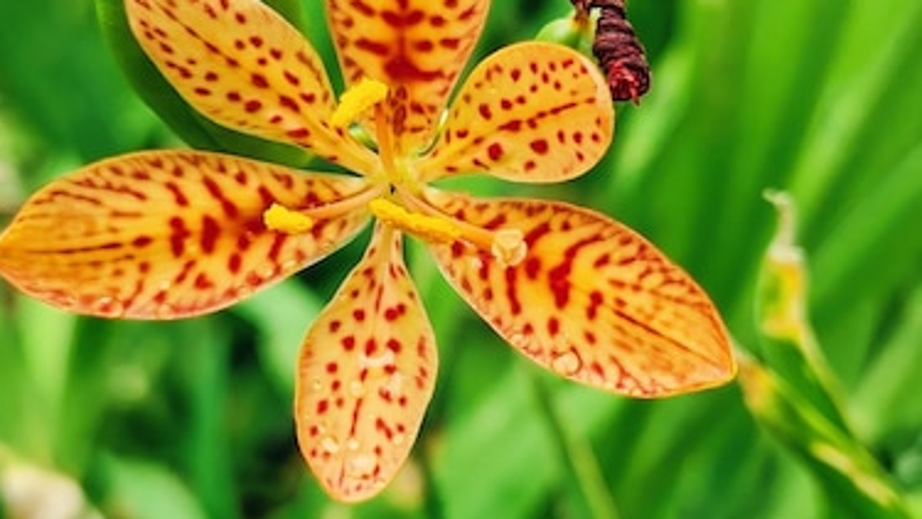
[request] Who is nearer to the camera, the spot at pixel 869,134 or the flower petal located at 168,234? Reply in plain English.
[reply] Out of the spot at pixel 869,134 and the flower petal located at 168,234, closest to the camera is the flower petal located at 168,234.
[request] From this vantage point, how far off is the orange spotted flower? Reply in plain English.
[reply] From the lens, the orange spotted flower is about 17.8 centimeters away.
[request] Depth of the spot at pixel 370,448 from the viewer? Reply in plain English.
[reply] The spot at pixel 370,448 sits 16.3 centimeters from the camera.
[request] Estimate depth: the spot at pixel 404,178. Reply in plain English.
[reply] From where the picture was taken, the spot at pixel 404,178 is about 17.7 centimeters away.
